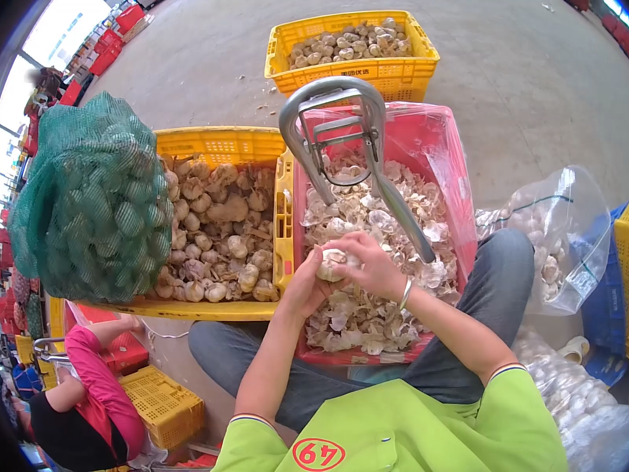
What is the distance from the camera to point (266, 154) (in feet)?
1.937

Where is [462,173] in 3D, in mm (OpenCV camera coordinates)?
(345, -150, 479)

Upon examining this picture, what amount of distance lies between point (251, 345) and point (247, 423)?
15.2 cm

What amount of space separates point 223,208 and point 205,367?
39.3 cm

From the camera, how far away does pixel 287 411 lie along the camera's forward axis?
370 millimetres

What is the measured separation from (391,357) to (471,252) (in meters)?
0.290

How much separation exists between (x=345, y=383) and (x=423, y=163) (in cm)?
56.7

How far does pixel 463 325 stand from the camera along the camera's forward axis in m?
0.290

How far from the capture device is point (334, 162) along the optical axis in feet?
2.125

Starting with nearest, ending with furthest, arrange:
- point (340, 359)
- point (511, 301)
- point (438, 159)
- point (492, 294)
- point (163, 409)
point (511, 301)
point (492, 294)
point (340, 359)
point (438, 159)
point (163, 409)

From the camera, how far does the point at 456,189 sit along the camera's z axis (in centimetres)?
49.5

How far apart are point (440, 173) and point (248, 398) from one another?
0.633 m

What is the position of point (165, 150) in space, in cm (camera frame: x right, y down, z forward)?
(-38.6, -21.8, 51.1)

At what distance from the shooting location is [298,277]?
37.2cm

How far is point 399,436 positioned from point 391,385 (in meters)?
0.142

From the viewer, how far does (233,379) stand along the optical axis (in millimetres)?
354

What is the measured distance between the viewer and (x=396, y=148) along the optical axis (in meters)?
0.647

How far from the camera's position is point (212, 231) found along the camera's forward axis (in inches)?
25.72

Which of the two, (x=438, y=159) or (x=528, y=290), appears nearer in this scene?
(x=528, y=290)

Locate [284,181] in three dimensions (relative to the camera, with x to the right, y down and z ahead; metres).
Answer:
(-0.061, -0.108, 0.471)

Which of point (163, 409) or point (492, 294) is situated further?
point (163, 409)

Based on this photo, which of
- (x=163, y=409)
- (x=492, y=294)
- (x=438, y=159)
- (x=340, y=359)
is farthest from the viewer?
(x=163, y=409)

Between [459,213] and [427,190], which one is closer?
[459,213]
